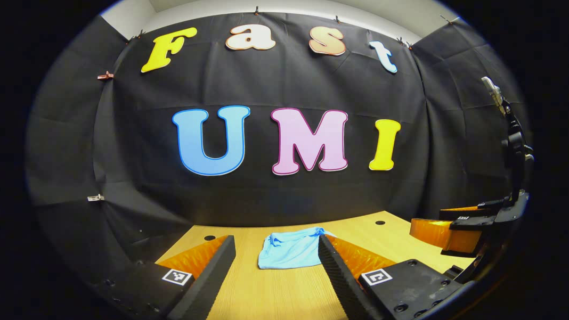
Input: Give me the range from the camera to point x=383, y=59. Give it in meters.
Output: 0.734 meters
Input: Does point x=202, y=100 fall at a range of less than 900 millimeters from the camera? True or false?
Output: True
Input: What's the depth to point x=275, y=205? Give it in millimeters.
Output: 768 millimeters
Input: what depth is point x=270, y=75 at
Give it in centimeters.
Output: 67.9 centimeters
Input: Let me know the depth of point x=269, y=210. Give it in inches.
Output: 30.4 inches
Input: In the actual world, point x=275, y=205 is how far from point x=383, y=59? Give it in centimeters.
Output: 112.9 centimeters
